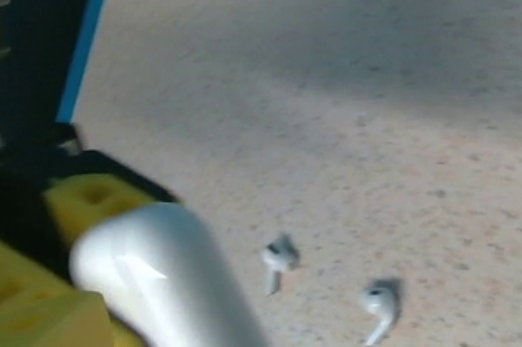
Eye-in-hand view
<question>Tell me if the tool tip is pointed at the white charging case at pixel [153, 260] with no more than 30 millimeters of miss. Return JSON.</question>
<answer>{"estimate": false}</answer>
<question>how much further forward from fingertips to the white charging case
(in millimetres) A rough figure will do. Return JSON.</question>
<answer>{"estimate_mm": 36}</answer>
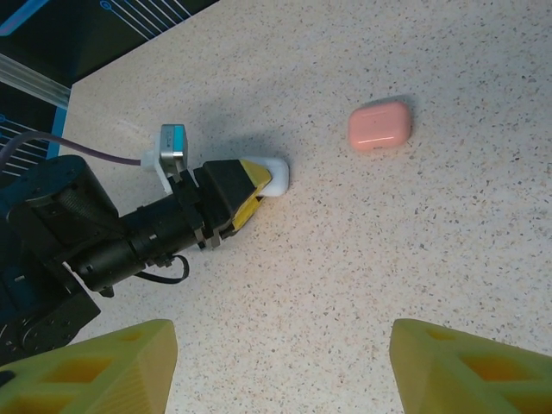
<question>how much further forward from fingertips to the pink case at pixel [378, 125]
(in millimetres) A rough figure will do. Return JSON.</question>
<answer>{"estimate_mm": 256}</answer>
